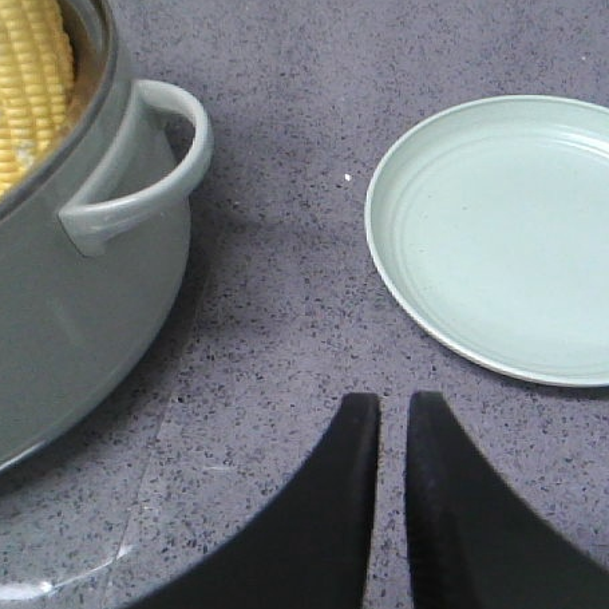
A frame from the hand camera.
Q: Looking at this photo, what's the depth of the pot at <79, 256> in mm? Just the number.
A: 238
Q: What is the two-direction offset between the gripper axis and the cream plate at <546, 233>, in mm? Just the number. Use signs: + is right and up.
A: (87, -40)
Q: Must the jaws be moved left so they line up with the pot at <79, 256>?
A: yes
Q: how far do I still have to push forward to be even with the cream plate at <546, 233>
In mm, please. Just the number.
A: 253
